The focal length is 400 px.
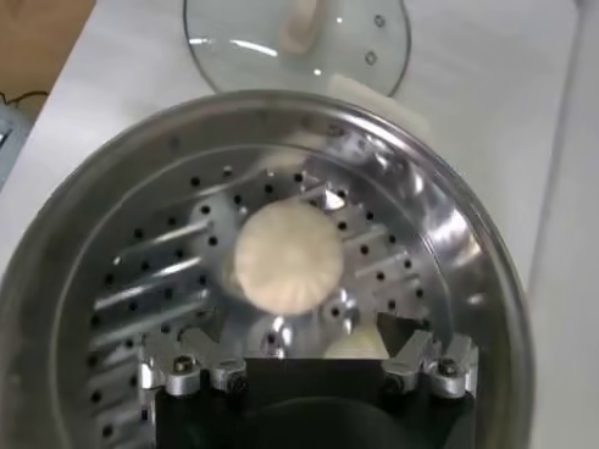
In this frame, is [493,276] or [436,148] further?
[436,148]

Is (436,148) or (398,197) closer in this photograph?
(398,197)

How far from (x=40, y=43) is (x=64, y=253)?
1.269 m

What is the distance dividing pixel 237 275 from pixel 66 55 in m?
1.243

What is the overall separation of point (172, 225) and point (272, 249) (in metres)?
0.080

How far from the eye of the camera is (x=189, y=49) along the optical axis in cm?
46.1

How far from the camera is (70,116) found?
42.3cm

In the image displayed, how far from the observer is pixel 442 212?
266mm

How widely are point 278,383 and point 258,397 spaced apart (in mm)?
10

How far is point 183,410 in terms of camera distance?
0.438 ft

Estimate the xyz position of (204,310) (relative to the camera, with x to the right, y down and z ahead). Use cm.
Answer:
(-6.7, 6.1, 27.8)

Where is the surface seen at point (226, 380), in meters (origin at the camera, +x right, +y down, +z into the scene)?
(-0.027, 0.057, 0.144)

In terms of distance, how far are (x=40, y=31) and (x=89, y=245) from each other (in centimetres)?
127.3

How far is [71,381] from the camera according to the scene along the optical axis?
0.248 metres

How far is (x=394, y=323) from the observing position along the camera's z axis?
205 mm

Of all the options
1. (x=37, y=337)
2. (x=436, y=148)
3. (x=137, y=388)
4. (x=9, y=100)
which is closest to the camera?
(x=37, y=337)

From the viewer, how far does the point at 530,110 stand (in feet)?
1.793

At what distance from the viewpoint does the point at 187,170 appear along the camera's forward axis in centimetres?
28.4

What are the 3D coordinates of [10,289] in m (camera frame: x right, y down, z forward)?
(-0.147, 0.033, 0.195)

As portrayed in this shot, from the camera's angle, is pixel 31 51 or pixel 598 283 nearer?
pixel 598 283

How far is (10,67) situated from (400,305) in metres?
1.361

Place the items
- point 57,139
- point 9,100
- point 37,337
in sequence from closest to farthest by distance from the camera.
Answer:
1. point 37,337
2. point 57,139
3. point 9,100

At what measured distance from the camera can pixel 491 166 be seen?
1.702 feet
